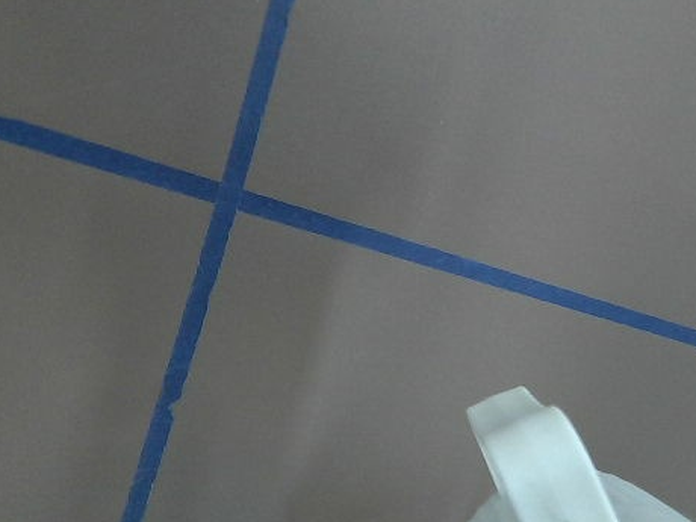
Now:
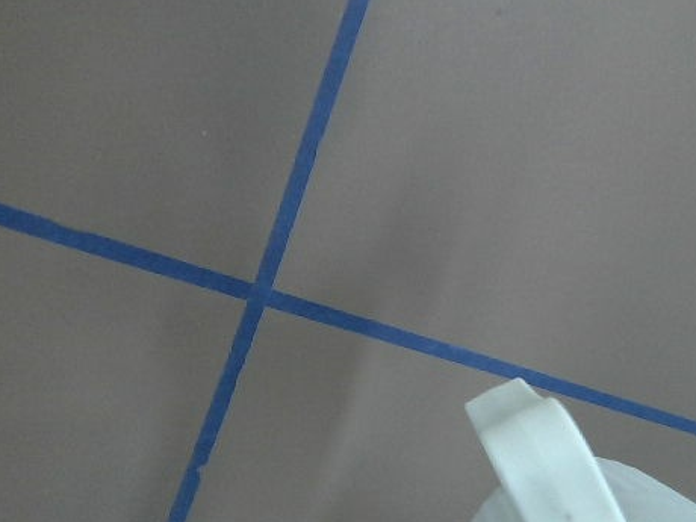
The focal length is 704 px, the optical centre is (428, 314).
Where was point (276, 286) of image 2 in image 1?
[247, 187]
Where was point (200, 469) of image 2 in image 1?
[173, 406]
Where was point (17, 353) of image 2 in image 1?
out of view
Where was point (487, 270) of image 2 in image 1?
[499, 165]
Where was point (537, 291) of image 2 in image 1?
[560, 191]
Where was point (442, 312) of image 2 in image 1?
[448, 217]
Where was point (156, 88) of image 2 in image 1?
out of view
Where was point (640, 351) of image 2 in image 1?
[683, 264]
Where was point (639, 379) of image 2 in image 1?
[682, 297]
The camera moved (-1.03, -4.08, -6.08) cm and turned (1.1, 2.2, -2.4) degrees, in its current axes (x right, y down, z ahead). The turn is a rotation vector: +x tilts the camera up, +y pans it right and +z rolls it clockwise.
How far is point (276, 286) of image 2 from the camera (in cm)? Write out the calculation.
Same point in image 1: (247, 187)
Lens distortion: small
Without the rotation = (247, 187) rotated by (-1.1, -2.2, 2.4) degrees = (224, 192)
Disparity in y = 192 − 286 = -94 px
Pixels from centre = 192 − 314 = -122 px
Depth = (focal length × move down − pixels from centre × move ahead) / disparity = (704 × (-4.08) − (-122) × (-6.08)) / (-94) = (-2872.32 − 741.76) / (-94) = -3614.08 / (-94) = 38.4 cm
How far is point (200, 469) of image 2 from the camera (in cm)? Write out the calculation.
Same point in image 1: (173, 406)
Lens distortion: small
Without the rotation = (173, 406) rotated by (-1.1, -2.2, 2.4) degrees = (137, 410)
Disparity in x = 137 − 200 = -63 px
Pixels from centre = 137 − 428 = -291 px
Depth = (focal length × move right − pixels from centre × move ahead) / disparity = (704 × (-1.03) − (-291) × (-6.08)) / (-63) = (-725.12 − 1769.28) / (-63) = -2494.4 / (-63) = 39.6 cm
